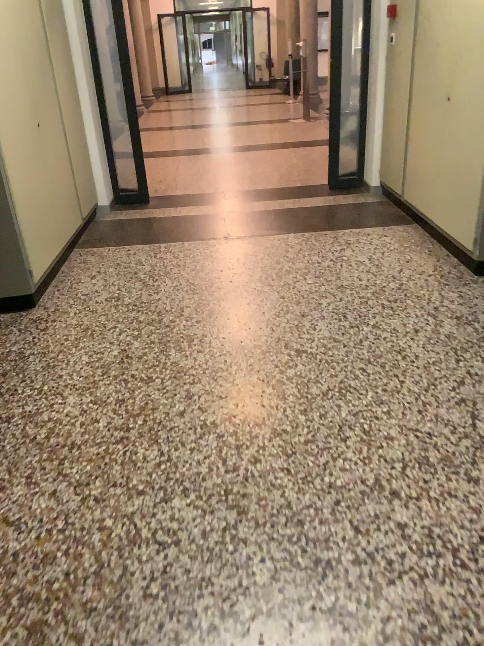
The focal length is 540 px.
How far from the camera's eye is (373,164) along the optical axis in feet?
16.1

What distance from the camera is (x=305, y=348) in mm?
2635

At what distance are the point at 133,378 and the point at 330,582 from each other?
1318 millimetres

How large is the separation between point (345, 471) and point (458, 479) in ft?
1.23

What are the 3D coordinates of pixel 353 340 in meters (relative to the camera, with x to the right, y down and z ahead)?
(0.56, 0.12, 2.67)

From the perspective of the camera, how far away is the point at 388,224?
4.24 meters

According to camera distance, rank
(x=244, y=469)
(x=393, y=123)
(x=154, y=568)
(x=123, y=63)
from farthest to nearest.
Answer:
(x=123, y=63), (x=393, y=123), (x=244, y=469), (x=154, y=568)

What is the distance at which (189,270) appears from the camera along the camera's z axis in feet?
11.9

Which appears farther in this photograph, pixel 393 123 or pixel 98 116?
pixel 98 116

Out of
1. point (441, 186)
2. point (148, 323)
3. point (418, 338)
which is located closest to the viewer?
point (418, 338)

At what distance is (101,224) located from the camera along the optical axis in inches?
182

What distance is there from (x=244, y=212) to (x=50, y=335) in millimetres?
2308

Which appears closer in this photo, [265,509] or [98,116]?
[265,509]

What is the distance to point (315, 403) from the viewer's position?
2.24 m

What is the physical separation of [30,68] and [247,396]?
2436mm

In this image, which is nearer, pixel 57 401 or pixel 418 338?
pixel 57 401

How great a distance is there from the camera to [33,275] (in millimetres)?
3156

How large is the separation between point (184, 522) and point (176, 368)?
0.93 m

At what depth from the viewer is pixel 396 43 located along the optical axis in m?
4.16

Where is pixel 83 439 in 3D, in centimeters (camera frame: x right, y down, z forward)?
(-62, 49, 212)

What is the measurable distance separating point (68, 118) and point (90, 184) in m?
0.68

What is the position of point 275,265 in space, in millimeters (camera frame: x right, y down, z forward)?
(229, -345, 3627)

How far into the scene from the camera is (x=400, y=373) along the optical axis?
7.83 feet
